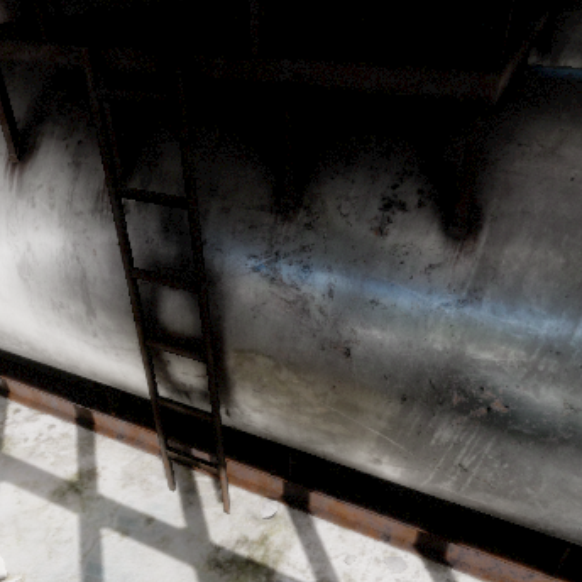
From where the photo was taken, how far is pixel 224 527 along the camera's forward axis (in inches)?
194

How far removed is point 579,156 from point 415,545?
347cm

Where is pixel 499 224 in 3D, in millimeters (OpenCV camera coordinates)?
(1205, -376, 3156)

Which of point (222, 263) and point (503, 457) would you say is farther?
point (222, 263)

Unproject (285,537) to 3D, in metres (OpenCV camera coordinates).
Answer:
(-0.05, 2.27, 4.84)

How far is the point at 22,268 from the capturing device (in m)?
4.54

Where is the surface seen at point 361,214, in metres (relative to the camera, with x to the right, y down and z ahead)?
(0.44, -0.47, 3.44)

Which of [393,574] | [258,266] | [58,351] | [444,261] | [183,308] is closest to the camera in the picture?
[444,261]

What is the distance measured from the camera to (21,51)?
3407 millimetres

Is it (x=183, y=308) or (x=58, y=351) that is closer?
(x=183, y=308)

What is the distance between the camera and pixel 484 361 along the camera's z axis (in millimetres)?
3172

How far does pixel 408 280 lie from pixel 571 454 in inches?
54.8

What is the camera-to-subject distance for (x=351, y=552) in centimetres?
471

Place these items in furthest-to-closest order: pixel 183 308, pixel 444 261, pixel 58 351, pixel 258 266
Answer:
pixel 58 351
pixel 183 308
pixel 258 266
pixel 444 261

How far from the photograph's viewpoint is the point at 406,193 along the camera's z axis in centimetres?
337

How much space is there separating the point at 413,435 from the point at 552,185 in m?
1.76

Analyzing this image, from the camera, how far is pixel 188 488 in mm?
5322

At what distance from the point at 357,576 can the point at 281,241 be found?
299cm

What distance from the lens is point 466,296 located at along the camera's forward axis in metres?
3.18

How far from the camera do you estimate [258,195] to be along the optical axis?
3.70 meters

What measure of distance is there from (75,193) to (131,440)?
2.88 m

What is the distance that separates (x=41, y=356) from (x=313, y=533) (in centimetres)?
317
